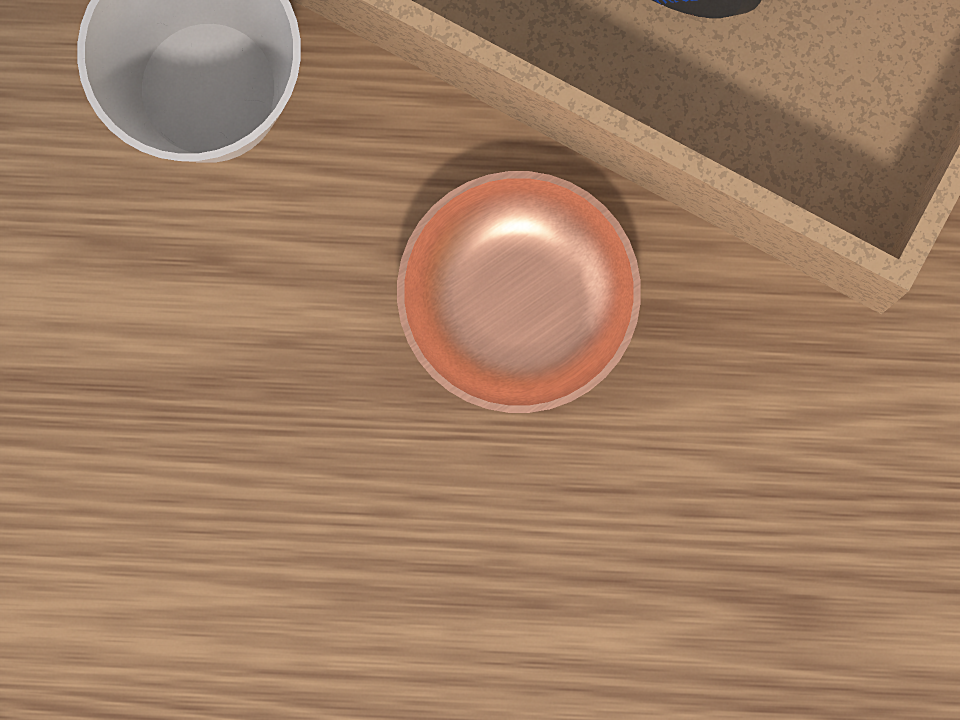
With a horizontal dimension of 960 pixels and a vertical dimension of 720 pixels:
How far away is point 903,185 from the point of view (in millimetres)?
1141

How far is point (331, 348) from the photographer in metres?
1.137

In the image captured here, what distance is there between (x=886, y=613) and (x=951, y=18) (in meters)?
0.255

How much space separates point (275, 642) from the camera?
1.124m

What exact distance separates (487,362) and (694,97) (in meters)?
0.144

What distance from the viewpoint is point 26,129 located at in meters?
1.148

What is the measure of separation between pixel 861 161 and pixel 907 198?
2.5cm

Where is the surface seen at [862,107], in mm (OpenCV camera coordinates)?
(163, -107, 1145)

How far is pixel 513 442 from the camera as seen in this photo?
1.133m

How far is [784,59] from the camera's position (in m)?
1.147

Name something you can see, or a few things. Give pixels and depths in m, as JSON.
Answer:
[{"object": "cup", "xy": [189, 72], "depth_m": 1.146}]

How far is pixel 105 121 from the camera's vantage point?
3.510 ft

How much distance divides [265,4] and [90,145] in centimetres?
10.7

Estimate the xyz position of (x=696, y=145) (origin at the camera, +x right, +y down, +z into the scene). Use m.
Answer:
(0.092, -0.091, 1.143)

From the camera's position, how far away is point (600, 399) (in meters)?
1.135
